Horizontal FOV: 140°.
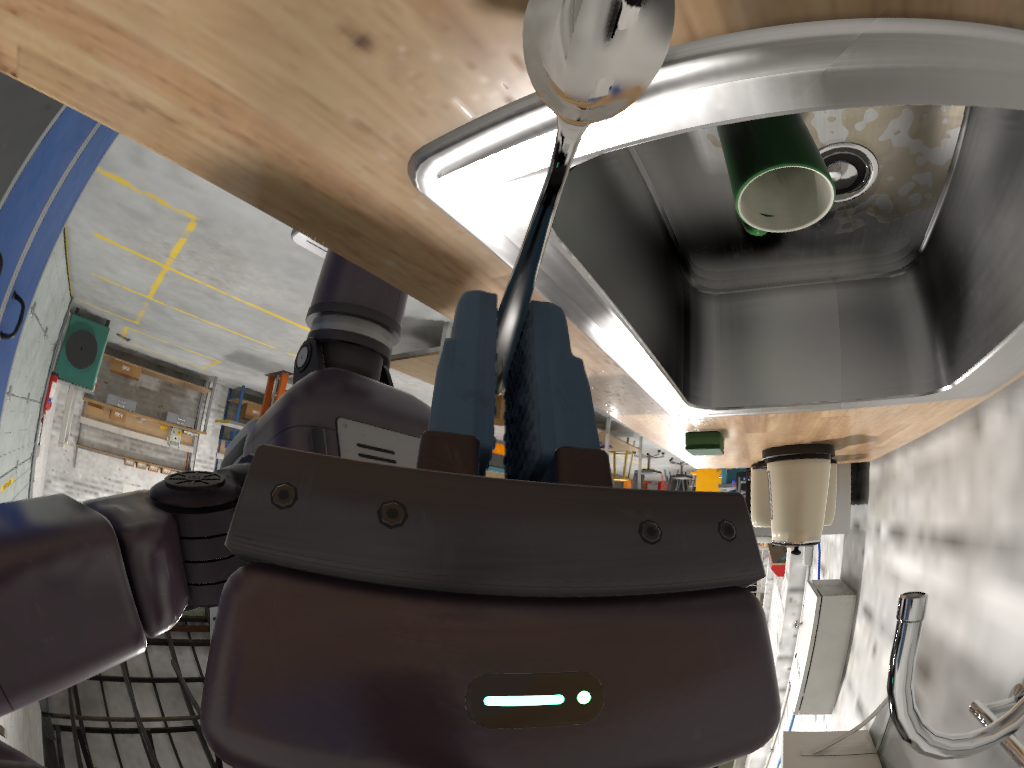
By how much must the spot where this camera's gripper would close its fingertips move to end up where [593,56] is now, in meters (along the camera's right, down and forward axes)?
(0.020, -0.056, -0.063)

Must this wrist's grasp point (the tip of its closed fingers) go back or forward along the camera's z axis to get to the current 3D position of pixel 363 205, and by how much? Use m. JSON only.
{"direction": "forward", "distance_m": 0.064}

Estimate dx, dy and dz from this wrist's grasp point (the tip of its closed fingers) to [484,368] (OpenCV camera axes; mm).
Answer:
(-3, 9, -36)

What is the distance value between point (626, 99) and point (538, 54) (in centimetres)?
2.0

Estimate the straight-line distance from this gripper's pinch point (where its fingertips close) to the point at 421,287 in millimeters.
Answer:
172

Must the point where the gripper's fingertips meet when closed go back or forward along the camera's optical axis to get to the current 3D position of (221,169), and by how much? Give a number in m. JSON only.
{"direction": "forward", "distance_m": 0.028}

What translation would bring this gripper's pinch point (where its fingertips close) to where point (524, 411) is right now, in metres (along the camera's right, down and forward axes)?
(0.006, 0.019, -0.028)

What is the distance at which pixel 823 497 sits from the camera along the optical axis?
70.3cm

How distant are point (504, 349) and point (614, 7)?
9.9 centimetres

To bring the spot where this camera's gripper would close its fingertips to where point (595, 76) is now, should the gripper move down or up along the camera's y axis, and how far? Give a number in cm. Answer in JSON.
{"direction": "up", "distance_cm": 5.2}

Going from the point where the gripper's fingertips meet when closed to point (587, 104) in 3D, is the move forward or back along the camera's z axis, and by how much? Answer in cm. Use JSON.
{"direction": "back", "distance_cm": 5.8}

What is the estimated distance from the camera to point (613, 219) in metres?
0.286

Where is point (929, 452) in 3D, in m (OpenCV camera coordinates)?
(0.849, 0.139, 0.542)

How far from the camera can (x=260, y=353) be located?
3.760 metres

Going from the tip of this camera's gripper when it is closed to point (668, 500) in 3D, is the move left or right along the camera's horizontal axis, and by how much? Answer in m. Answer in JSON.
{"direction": "right", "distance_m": 0.032}

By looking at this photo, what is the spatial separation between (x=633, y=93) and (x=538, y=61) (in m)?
0.020

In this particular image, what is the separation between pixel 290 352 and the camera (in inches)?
142.95

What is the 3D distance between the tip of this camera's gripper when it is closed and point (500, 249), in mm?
110

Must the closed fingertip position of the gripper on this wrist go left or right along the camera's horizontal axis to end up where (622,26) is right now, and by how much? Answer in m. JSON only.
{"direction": "right", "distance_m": 0.026}

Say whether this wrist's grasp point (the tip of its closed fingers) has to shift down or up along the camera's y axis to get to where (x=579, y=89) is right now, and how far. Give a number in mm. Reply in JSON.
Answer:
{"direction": "up", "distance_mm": 48}
